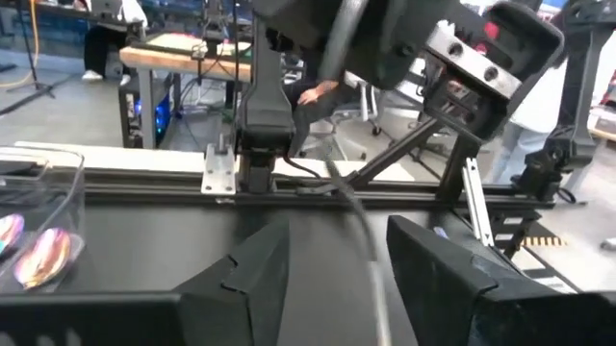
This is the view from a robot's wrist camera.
From the hand's current position, the iridescent spoon at (x=41, y=262) is to the left.
In my own camera frame, to point at the iridescent spoon at (x=41, y=262) I have to go down.
The forward distance from the fingertips along the approach axis to the iridescent spoon at (x=41, y=262) is 15.4 cm.
